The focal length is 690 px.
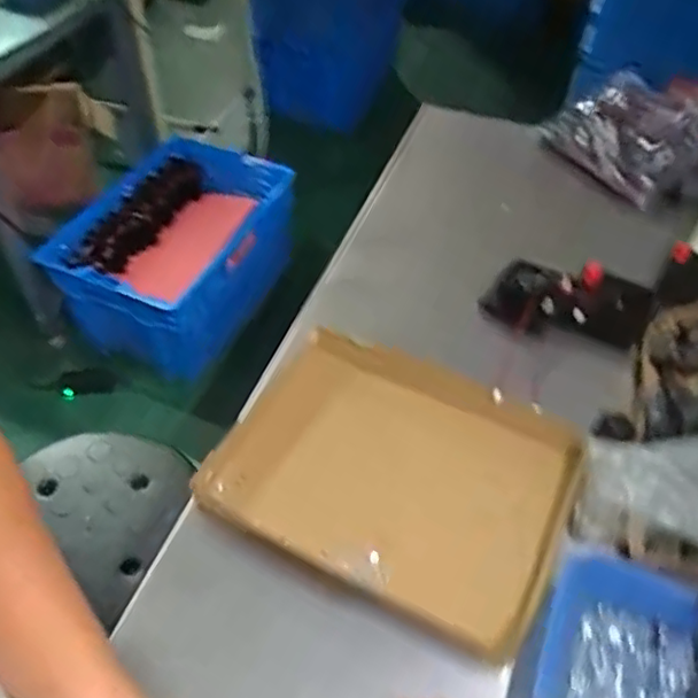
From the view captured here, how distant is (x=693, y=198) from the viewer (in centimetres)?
94.9

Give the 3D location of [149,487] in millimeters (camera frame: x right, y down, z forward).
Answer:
(-287, 199, 994)

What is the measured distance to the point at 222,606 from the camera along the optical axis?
0.54 meters

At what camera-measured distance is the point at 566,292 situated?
2.696ft

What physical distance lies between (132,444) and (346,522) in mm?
469

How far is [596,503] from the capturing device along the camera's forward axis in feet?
2.07

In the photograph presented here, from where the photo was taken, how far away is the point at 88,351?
1755mm

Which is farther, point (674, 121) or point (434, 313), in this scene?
point (674, 121)

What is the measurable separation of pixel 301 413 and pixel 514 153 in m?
0.58

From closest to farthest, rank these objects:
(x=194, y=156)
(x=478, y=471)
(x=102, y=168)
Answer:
(x=478, y=471) < (x=194, y=156) < (x=102, y=168)

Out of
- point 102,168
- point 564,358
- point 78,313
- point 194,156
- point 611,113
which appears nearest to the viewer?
point 564,358

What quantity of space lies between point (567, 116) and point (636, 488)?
2.042 feet

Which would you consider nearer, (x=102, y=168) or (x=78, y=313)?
(x=78, y=313)

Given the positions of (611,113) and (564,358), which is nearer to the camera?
(564,358)

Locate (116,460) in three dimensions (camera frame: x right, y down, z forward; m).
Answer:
(-0.341, 0.164, 1.012)

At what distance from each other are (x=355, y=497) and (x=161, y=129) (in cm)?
157.2

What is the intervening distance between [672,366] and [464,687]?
1.336 ft

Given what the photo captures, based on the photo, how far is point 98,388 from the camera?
1747 millimetres

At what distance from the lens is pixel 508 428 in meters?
0.70

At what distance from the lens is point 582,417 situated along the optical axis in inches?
30.89

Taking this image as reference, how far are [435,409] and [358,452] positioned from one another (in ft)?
0.30

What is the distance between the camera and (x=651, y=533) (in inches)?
23.12

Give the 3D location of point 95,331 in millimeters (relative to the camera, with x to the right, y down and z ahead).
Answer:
(-643, -45, 1751)
